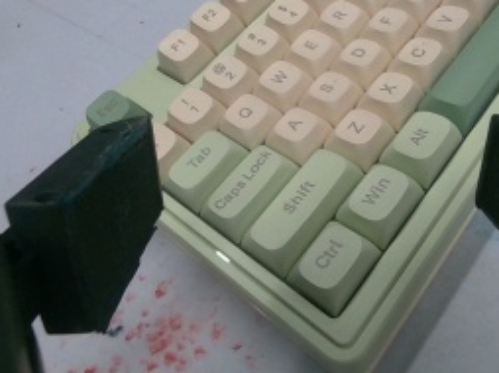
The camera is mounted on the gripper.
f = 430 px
Operator: Which way, right or left in the camera's view, would the space bar move if kicked on the side turned away from the Ctrl key located at (331, 269)?
Robot: Left.
Operator: Suppose the robot is aiming for the space bar but is positioned above the Ctrl key located at (331, 269) by mistake. To fix this, should it move left or right?
Robot: Right.
